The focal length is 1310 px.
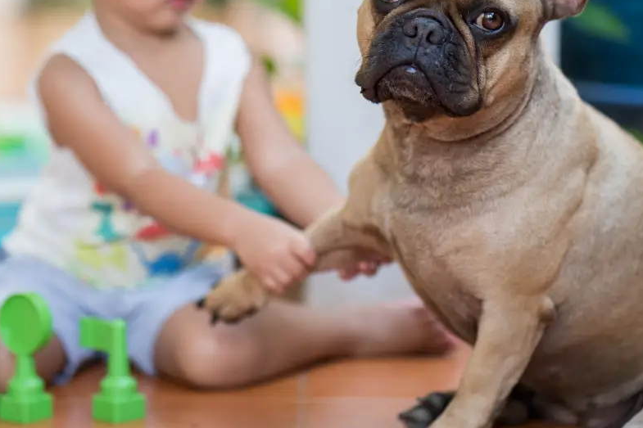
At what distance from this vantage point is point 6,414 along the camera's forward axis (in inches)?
78.9

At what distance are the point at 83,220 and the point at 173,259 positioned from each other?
7.1 inches

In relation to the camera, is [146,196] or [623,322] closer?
[623,322]

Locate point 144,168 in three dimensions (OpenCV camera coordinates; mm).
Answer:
(-300, -78, 2209)

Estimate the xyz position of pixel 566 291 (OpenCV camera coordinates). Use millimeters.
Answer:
(334, 106, 1798)

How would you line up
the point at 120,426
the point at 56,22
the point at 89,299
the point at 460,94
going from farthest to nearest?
the point at 56,22, the point at 89,299, the point at 120,426, the point at 460,94

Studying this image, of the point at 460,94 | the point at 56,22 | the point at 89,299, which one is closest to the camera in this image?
the point at 460,94

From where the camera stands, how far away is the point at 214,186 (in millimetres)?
2450

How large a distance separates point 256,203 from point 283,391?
43.9 inches

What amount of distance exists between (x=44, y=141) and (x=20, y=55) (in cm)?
256

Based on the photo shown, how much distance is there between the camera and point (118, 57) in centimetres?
236

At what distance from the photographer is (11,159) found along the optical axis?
4.29m

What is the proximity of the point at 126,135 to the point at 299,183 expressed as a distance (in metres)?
0.37

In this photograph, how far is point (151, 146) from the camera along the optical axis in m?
2.37

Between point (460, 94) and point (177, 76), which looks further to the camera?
point (177, 76)

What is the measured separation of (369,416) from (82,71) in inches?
31.3

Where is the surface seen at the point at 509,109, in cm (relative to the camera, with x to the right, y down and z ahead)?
(25, -14, 176)

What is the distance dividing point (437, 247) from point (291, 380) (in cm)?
58

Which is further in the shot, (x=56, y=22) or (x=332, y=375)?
(x=56, y=22)

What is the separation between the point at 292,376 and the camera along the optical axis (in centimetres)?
230

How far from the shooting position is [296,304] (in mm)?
2503

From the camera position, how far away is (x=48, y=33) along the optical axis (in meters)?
7.25

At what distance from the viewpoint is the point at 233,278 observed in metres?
2.04
